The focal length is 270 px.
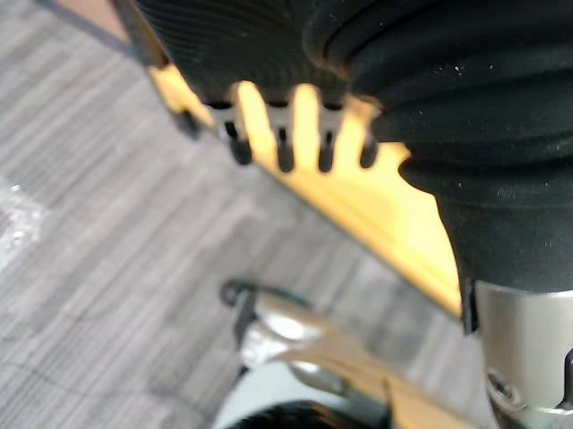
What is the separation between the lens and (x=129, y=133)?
58.0 cm

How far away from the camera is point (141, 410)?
1.512 ft

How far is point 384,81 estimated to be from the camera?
2.45 inches

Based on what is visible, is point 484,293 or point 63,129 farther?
point 63,129

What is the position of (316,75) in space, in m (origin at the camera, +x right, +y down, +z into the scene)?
(0.008, -0.052, 0.095)

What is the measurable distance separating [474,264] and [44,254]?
673 millimetres

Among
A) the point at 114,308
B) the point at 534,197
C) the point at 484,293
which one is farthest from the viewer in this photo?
the point at 114,308

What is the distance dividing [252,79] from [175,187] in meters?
0.523

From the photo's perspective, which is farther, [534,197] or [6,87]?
[6,87]

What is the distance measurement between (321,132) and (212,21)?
8.8 cm

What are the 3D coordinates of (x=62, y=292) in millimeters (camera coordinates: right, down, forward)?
(-422, 127, 493)

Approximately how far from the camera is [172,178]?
568 millimetres

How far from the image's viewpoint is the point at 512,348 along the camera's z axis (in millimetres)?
106

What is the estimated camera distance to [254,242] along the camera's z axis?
55.9 cm

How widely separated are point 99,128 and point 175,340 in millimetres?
465

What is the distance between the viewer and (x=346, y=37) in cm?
6.1

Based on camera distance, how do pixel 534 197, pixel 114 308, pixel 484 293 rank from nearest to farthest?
pixel 534 197 < pixel 484 293 < pixel 114 308

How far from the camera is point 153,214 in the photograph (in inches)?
21.55

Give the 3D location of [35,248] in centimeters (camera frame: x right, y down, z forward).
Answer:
(-48.5, 4.7, 50.6)

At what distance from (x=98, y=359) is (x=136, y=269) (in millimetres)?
162

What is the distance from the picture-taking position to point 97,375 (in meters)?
0.465

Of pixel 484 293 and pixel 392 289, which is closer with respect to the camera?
pixel 484 293

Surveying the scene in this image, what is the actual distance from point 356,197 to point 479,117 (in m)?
0.356
